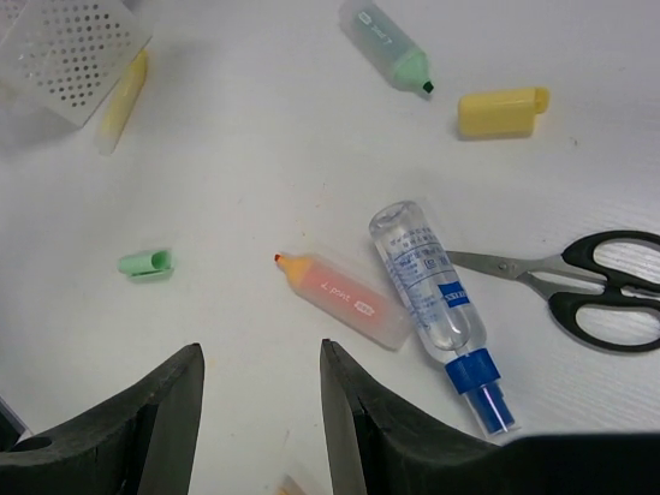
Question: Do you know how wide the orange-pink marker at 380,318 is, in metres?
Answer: 0.025 m

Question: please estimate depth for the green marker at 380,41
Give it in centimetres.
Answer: 31.1 cm

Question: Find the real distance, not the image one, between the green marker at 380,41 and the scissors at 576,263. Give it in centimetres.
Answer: 18.8 cm

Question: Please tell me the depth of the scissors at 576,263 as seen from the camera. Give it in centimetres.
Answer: 23.6 cm

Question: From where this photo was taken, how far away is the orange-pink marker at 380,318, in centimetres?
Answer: 27.1 cm

